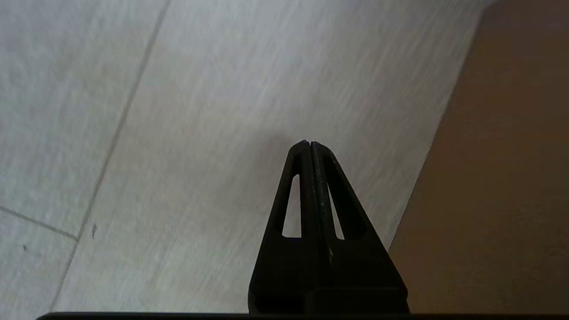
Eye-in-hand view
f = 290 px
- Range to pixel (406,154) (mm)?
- 164mm.
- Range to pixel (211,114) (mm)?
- 153mm.
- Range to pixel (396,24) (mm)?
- 150mm.
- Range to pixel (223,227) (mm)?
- 166mm.
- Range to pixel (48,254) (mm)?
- 163mm.
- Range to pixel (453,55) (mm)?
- 155mm.
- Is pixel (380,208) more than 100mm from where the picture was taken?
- Yes.
